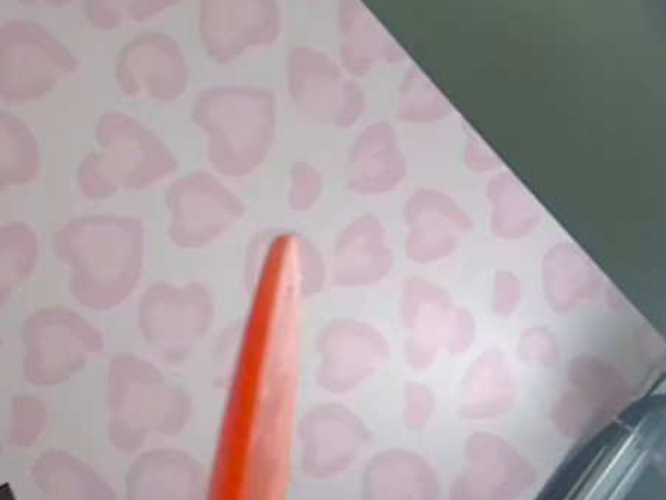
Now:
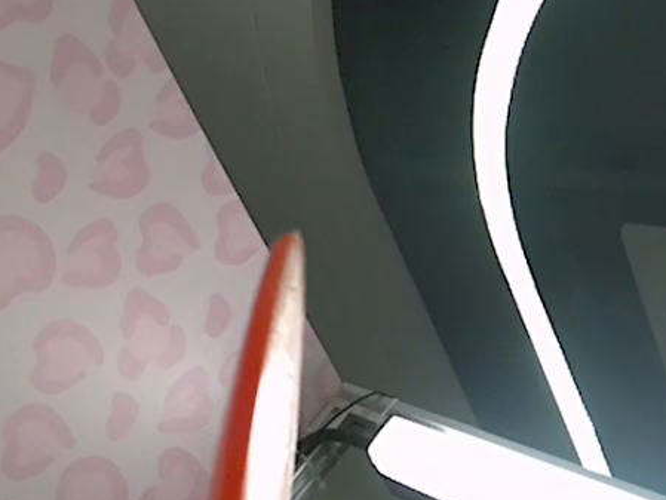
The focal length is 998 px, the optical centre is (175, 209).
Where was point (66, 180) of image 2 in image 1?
[321, 185]
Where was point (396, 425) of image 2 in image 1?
out of view
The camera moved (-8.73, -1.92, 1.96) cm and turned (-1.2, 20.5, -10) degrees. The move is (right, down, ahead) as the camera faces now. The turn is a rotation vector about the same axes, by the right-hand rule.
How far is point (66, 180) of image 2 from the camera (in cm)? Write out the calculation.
Same point in image 1: (321, 185)
Lens distortion: small
With the camera's turn undone = (321, 185) rotated by (1.2, -20.5, 10) degrees = (-35, 158)
Disparity in x = -35 - 66 = -101 px
Pixels from centre = -35 - 175 = -210 px
Depth = (focal length * move right - pixels from centre * move ahead) / disparity = (998 * (-8.73) - (-210) * 1.96) / (-101) = (-8712.54 - (-411.6)) / (-101) = -8300.94 / (-101) = 82.2 cm
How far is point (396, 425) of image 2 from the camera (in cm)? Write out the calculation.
Same point in image 1: out of view, so can't triangulate
Depth by eye ~ 89.2 cm
